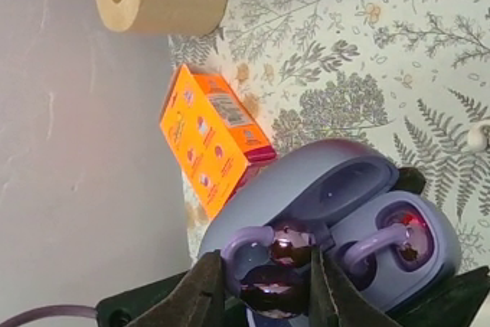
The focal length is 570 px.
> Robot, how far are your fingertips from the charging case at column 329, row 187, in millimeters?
Approximately 26 millimeters.
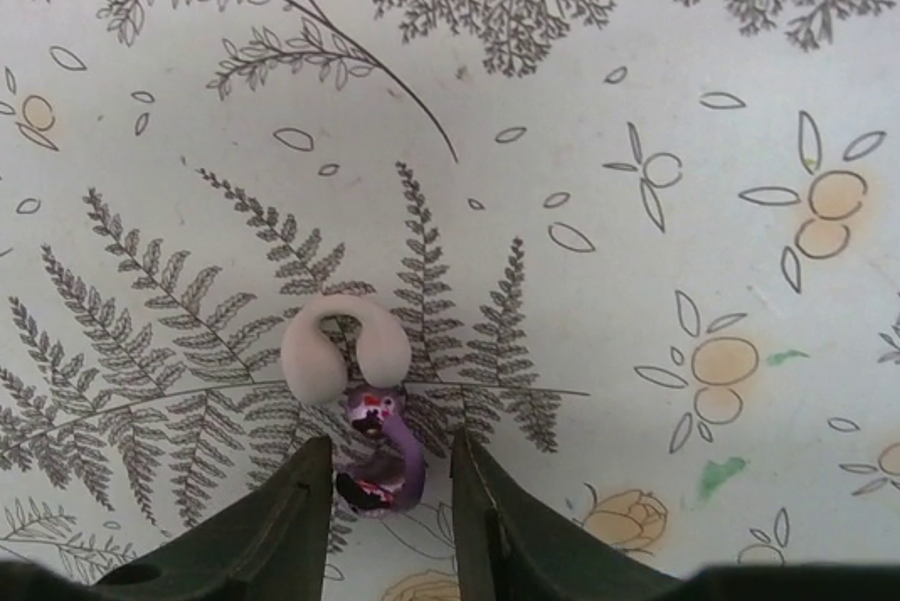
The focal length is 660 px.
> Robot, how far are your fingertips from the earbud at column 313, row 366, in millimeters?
Approximately 27 millimeters.
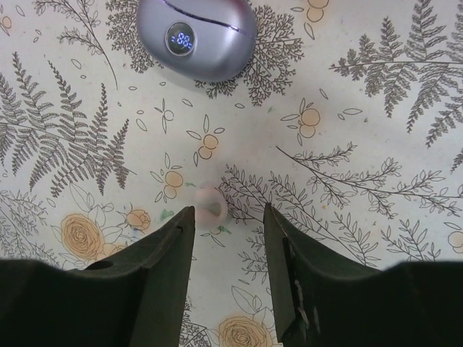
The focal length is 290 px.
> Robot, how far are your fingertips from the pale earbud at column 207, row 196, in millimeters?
Approximately 36 millimeters.
